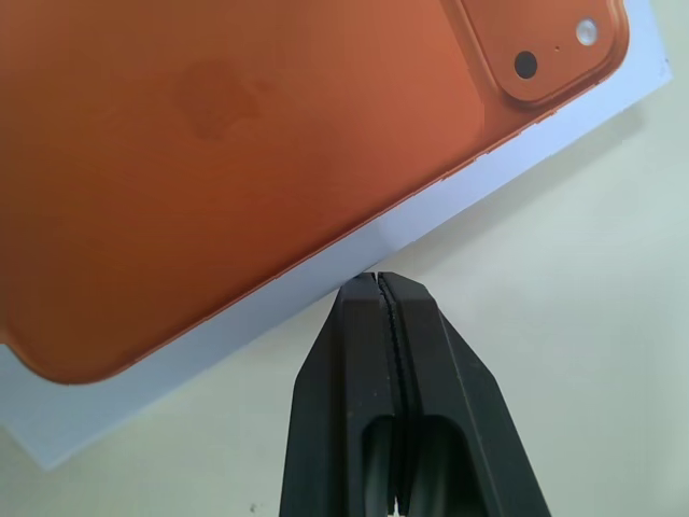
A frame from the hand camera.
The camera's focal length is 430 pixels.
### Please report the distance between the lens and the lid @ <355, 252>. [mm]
Estimated at 91 millimetres.

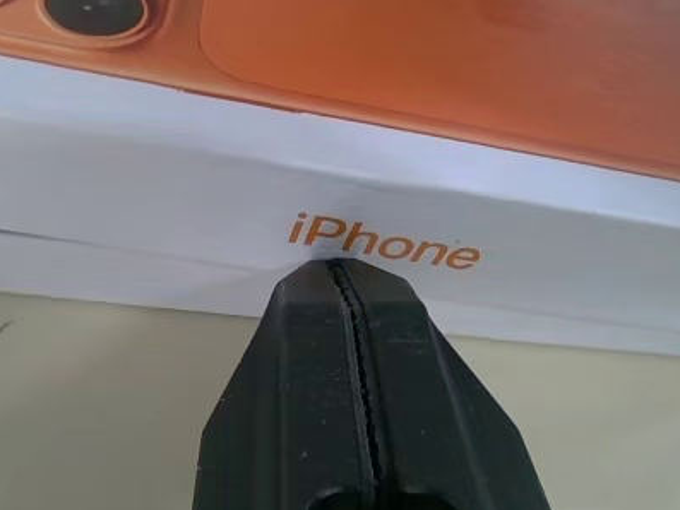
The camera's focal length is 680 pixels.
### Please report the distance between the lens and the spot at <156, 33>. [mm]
Estimated at 87 millimetres.

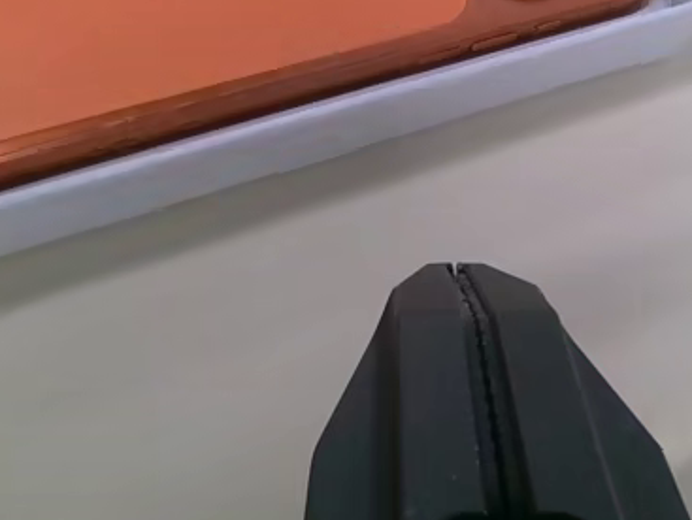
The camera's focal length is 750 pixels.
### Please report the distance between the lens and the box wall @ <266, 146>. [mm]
Estimated at 132 millimetres.

